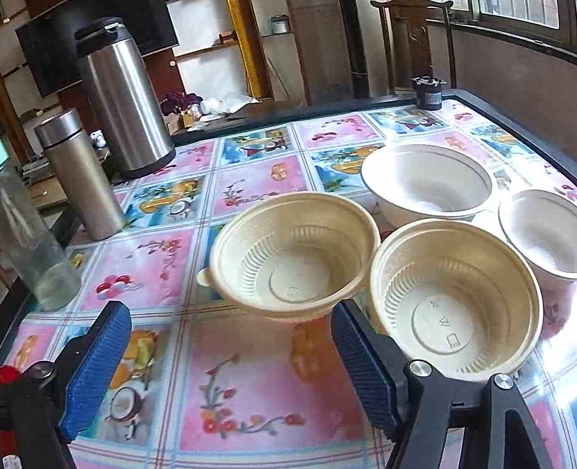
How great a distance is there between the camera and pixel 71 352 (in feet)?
0.234

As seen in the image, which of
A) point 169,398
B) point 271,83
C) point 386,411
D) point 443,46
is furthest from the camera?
point 271,83

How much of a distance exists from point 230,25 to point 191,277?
228.0 cm

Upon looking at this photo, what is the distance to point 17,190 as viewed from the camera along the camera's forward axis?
0.769 feet

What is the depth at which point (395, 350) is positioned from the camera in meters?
0.088

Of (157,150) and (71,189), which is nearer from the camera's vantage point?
(71,189)

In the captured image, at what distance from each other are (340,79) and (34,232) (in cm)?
240.6

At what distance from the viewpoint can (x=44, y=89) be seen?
5.966 feet

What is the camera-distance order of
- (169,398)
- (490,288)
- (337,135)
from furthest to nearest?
1. (337,135)
2. (490,288)
3. (169,398)

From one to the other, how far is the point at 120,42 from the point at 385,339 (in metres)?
0.574

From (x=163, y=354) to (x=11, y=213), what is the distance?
0.690 feet

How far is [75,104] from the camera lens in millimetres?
2042

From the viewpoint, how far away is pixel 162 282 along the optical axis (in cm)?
32.1

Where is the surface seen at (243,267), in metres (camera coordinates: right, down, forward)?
(-0.043, 0.033, 0.307)

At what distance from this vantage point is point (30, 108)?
6.393 ft

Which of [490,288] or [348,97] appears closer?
[490,288]

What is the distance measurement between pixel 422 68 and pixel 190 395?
1790 mm

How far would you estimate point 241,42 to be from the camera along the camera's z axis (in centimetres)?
199.0

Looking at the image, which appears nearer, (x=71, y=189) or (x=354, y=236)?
(x=354, y=236)

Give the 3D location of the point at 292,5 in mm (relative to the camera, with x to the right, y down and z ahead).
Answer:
(99, -1571, 1811)

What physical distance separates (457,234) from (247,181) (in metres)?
0.310

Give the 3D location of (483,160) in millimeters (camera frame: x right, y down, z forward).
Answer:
(302, -103, 410)

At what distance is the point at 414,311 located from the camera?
243 mm
